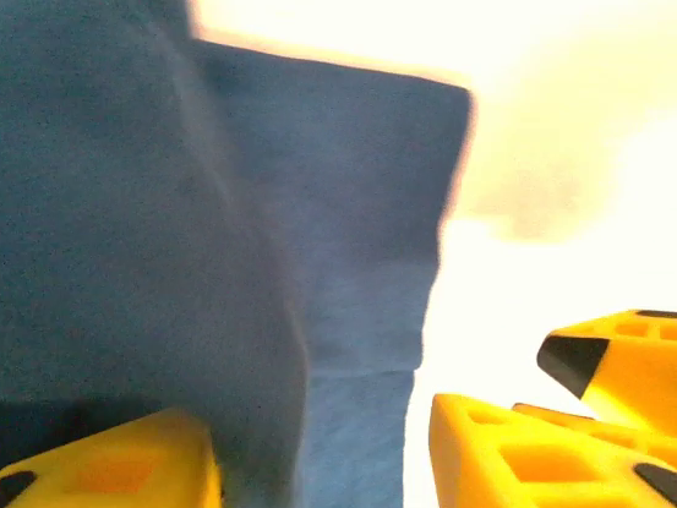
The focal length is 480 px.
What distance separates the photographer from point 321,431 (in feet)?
0.664

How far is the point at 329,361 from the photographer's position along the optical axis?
19.2 centimetres

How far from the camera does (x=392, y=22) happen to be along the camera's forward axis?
0.164 metres

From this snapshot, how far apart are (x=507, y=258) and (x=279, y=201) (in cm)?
12.1

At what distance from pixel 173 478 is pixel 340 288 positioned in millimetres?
125

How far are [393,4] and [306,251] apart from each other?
0.296 feet

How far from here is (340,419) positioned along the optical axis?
20.5 centimetres

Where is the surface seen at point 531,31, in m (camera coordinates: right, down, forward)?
(0.079, -0.091, 0.194)

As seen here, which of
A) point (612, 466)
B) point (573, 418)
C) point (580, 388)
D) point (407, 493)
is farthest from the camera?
point (407, 493)

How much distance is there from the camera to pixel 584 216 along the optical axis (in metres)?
0.246

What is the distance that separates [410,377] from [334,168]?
104 millimetres

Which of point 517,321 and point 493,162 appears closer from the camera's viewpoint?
point 493,162

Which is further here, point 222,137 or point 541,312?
point 541,312

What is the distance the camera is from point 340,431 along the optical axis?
20.8 centimetres

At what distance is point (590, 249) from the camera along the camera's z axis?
0.842 ft

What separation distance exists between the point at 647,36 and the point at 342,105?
16.7 centimetres

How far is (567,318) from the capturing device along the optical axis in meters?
0.265

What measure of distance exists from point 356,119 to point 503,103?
7.0cm

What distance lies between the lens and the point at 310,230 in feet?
0.559

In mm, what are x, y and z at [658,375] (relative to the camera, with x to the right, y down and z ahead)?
(108, 41, 166)

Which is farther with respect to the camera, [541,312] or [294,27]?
[541,312]

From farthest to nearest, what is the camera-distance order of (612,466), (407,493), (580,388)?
(407,493) > (580,388) > (612,466)

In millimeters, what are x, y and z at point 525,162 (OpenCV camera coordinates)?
(83, -41, 215)
